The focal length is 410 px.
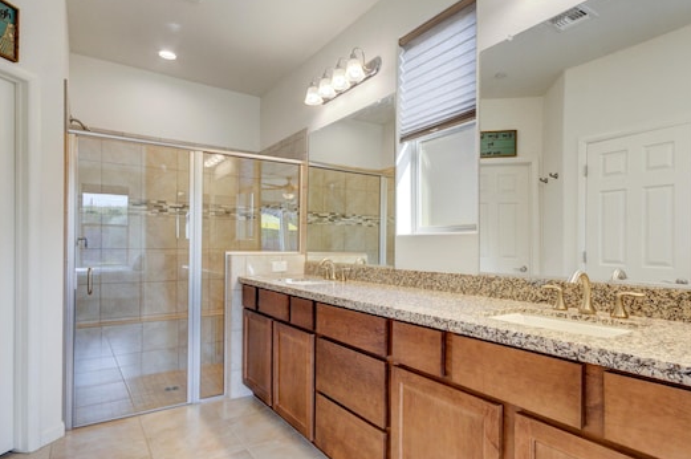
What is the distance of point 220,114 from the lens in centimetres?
403

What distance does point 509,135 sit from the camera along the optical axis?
5.68 ft

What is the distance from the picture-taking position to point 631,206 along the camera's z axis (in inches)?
51.3

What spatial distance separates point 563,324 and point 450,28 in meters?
1.54

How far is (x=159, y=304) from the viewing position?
2.85 meters

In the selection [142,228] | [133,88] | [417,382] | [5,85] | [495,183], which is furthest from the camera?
[133,88]

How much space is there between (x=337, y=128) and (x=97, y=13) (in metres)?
1.74

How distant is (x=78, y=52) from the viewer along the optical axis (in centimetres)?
332

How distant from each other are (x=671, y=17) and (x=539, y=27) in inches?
18.5

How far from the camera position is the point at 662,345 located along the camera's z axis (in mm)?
903

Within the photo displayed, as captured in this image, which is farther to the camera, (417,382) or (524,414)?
(417,382)

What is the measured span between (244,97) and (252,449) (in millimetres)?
3256

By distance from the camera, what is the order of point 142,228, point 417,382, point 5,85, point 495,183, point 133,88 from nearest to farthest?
point 417,382 → point 495,183 → point 5,85 → point 142,228 → point 133,88

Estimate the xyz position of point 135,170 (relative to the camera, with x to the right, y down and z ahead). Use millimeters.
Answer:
(-1399, -391, 2771)

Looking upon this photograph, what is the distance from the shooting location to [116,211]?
106 inches

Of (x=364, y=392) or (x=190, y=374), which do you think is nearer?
(x=364, y=392)

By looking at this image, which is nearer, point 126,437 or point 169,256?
point 126,437

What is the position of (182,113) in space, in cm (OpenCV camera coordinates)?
(-150, -106, 382)

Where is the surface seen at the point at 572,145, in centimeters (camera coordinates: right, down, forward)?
(84, -31, 150)

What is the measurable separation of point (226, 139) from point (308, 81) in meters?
1.17

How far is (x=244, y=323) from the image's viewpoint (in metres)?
2.82

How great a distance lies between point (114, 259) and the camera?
8.83ft

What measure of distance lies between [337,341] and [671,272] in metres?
1.23
